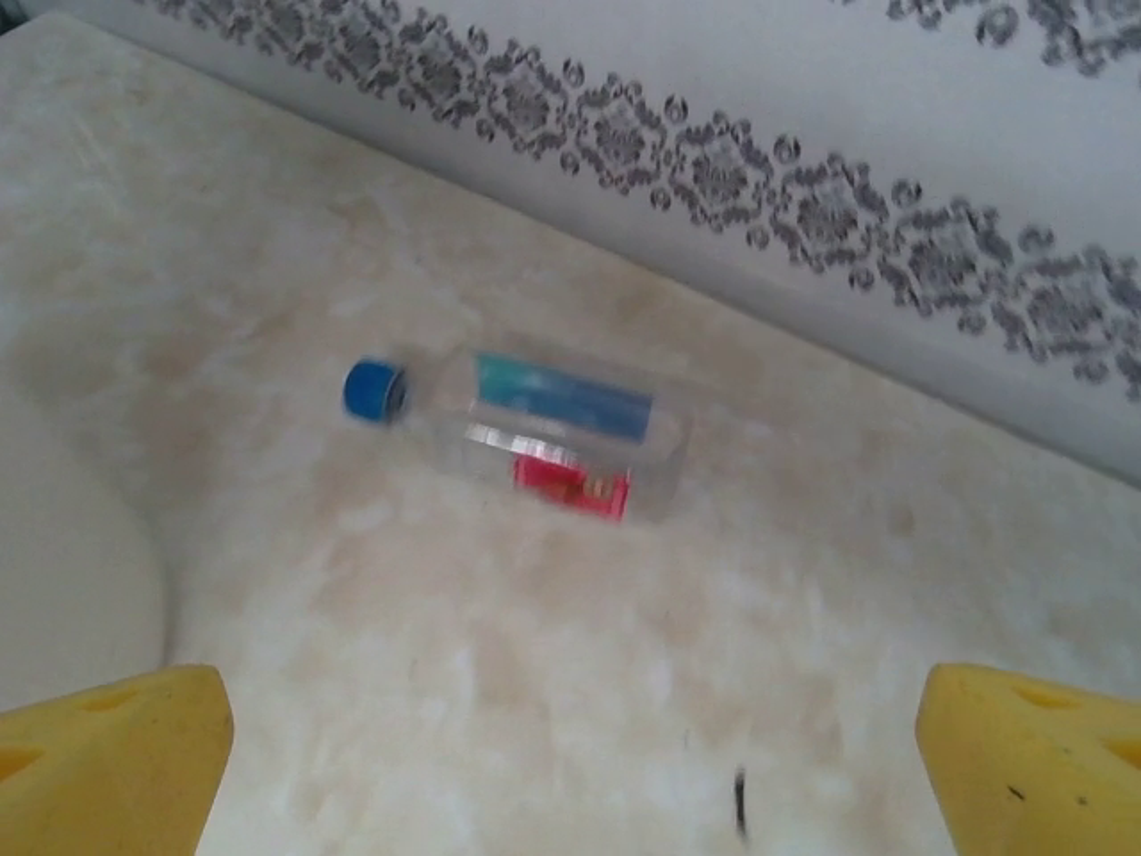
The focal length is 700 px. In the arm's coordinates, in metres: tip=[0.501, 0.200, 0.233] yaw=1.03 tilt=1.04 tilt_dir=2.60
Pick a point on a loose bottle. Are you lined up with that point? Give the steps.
Loose bottle: pixel (557, 441)
Spot straight below the gripper: (565, 830)
Offset right in the picture ≈ -0.004 m
Offset up in the picture ≈ 0.153 m
Picture right, in the arm's axes = (cos(yaw), sin(yaw)) = (cos(1.03), sin(1.03)) = (0.515, 0.857)
Picture up, in the arm's axes = (-sin(yaw), cos(yaw)) = (-0.857, 0.515)
Move = offset right * picture right + offset up * picture up = -0.004 * (0.515, 0.857) + 0.153 * (-0.857, 0.515) = (-0.133, 0.075) m
Goal = tip + move = (0.501, 0.200) + (-0.133, 0.075) = (0.368, 0.275) m
Length of the move = sqrt((-0.133)^2 + 0.075^2) = 0.153 m
Lined up (within 0.02 m)? 0.153 >= 0.02, so no
